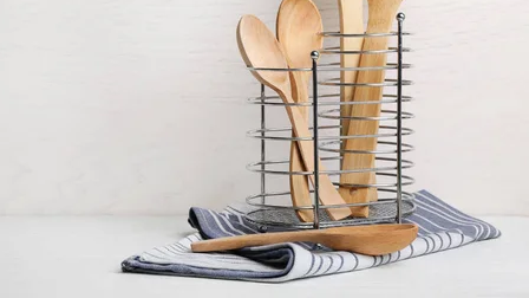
Depth reading at the folded napkin? [centimeters] Roughly is fine.
105 cm
does the wire utensil holder at column 335, row 138 exceed 50 cm in distance from the camera
Reply YES or NO.
YES
Measure the folded napkin at column 302, row 254 to the wire utensil holder at column 335, row 138, straight line. [centimeters] Roughly is fine.
17 cm
Range to the wooden utensil at column 383, row 13? [centimeters] Roughly is fine.
125 cm
Distance of the surface at column 436, row 155 relative to the wooden utensil at column 383, row 13? [centimeters] Roughly is fine.
18 cm
